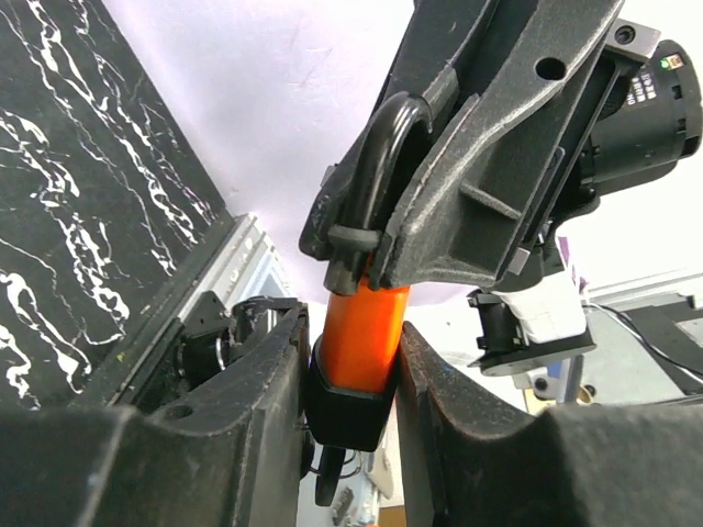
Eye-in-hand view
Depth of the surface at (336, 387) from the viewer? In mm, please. 114 mm
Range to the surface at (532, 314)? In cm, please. 41.4 cm
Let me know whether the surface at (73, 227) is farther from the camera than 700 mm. No
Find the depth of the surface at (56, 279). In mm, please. 413 mm
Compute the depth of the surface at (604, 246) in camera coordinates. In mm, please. 667 mm
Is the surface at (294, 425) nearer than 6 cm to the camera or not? No
